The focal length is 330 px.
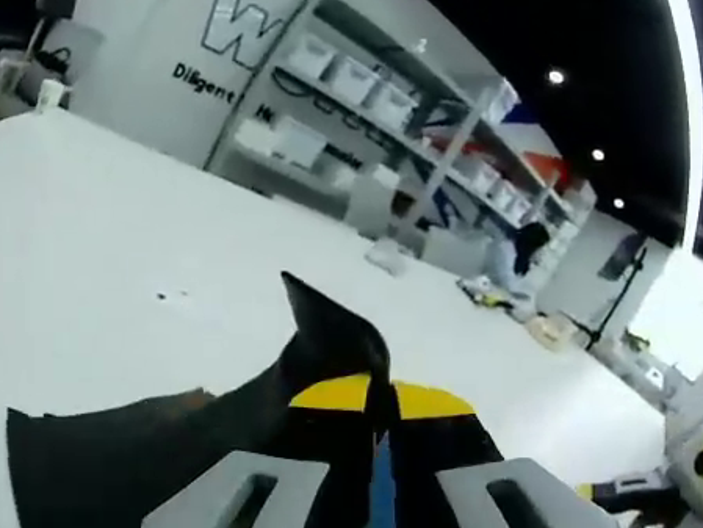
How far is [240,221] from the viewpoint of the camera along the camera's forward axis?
680mm

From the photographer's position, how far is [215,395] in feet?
0.887

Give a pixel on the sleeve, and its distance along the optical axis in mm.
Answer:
(144, 459), 170 mm

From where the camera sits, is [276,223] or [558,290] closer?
[276,223]

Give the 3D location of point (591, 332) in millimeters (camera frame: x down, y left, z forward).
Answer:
(465, -1443, 1624)

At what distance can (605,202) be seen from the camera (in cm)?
454.9

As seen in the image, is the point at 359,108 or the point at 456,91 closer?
the point at 359,108

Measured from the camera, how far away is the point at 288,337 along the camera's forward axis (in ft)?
1.372

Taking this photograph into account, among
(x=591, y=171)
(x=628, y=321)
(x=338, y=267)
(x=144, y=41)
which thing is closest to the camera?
(x=338, y=267)

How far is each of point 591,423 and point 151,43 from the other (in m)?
2.975

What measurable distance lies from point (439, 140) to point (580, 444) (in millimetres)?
2673

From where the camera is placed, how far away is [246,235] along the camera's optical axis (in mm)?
631

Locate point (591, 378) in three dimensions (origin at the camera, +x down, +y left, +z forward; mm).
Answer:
(473, -902, 986)

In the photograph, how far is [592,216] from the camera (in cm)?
446.6

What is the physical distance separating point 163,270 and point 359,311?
34.7cm

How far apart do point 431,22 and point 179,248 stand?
3059 mm

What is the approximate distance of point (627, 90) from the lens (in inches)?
85.21

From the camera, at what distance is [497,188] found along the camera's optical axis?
2909 millimetres
